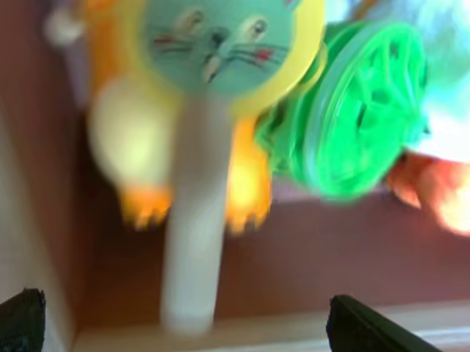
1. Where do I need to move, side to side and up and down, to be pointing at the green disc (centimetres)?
right 5 cm, then up 5 cm
